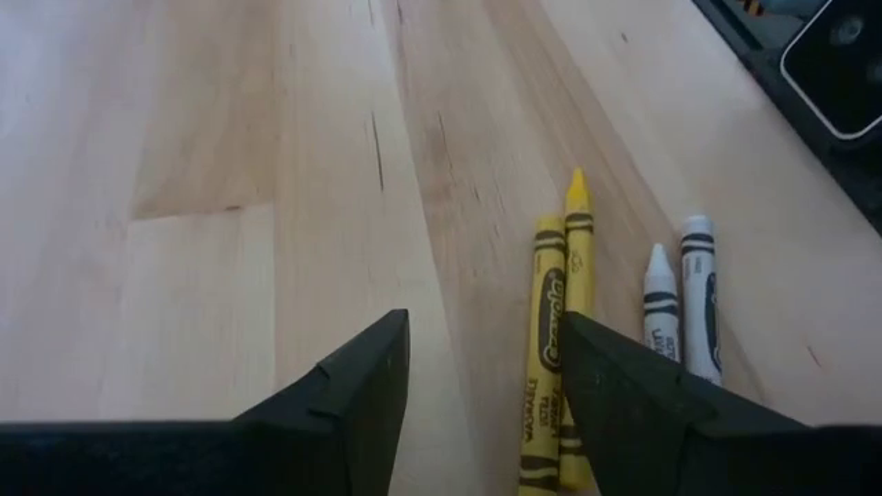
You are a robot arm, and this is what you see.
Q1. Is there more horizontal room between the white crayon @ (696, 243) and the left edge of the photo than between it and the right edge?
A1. yes

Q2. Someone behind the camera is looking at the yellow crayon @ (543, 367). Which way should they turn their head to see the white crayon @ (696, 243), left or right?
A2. right

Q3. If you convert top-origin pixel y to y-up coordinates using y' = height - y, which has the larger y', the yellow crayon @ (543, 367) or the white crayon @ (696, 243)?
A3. the white crayon

